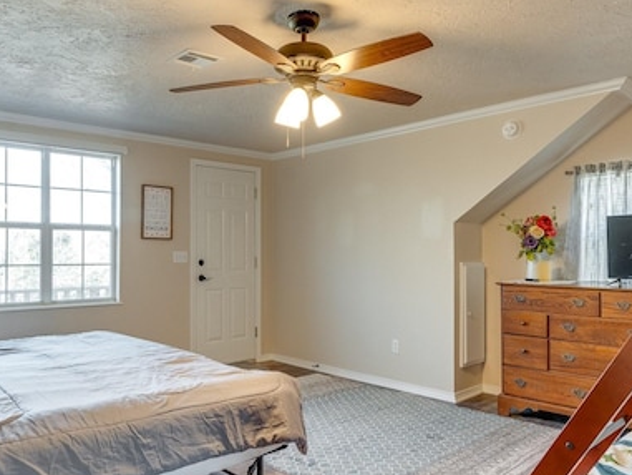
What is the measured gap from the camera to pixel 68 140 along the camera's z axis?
14.6ft

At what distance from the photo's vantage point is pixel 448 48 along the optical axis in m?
2.99

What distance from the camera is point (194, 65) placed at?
10.3 ft

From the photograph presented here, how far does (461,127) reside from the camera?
4478mm

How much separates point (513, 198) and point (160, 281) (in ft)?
11.0

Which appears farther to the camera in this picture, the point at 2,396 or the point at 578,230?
the point at 578,230

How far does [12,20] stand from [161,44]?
28.6 inches

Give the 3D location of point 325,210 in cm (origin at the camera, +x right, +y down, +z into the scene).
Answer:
(9, -28, 556)

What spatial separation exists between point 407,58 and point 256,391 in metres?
2.05

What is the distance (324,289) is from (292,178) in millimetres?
1321

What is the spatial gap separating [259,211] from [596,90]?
3.49 metres

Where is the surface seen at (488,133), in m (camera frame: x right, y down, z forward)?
(1.35, -0.82, 4.32)

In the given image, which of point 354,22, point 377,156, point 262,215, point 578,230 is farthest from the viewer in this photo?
point 262,215

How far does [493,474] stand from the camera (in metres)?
3.03

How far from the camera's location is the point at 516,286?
4113 mm

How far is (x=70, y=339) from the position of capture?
327cm

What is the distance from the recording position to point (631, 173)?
4048 mm

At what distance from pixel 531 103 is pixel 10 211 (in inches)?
165

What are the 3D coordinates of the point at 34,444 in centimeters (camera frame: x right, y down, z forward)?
(-95, 69, 167)

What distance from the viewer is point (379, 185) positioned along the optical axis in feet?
16.6

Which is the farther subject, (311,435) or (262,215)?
(262,215)

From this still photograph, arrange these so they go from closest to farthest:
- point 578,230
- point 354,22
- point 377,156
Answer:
point 354,22, point 578,230, point 377,156

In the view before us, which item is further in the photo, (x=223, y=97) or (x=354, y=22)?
(x=223, y=97)
